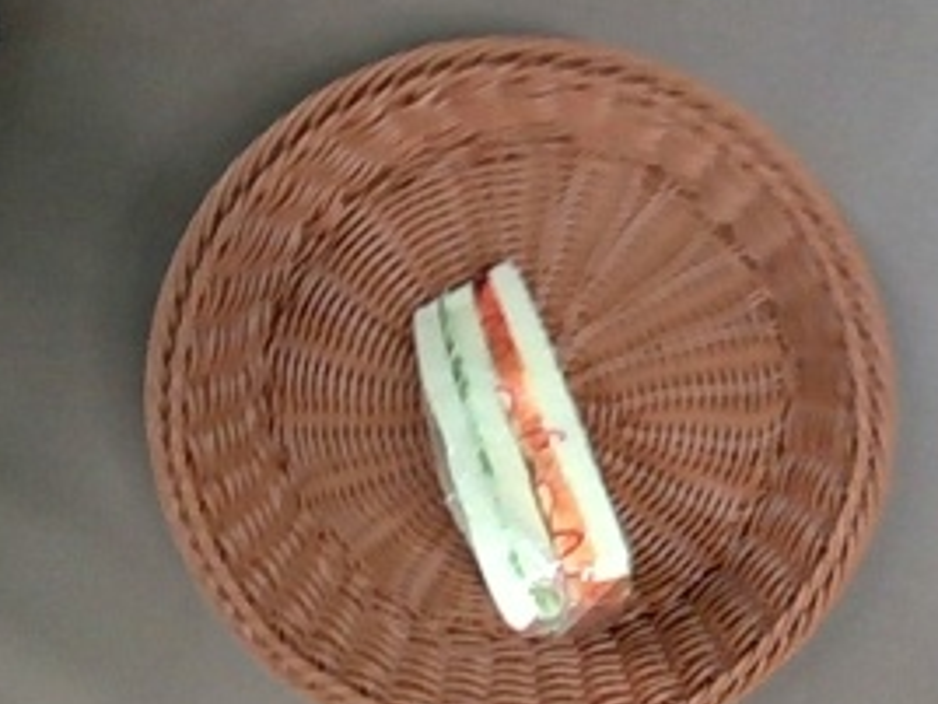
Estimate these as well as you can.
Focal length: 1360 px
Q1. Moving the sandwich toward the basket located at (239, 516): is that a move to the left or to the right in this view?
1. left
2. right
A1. 1

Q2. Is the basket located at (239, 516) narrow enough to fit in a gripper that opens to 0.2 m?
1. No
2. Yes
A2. 1

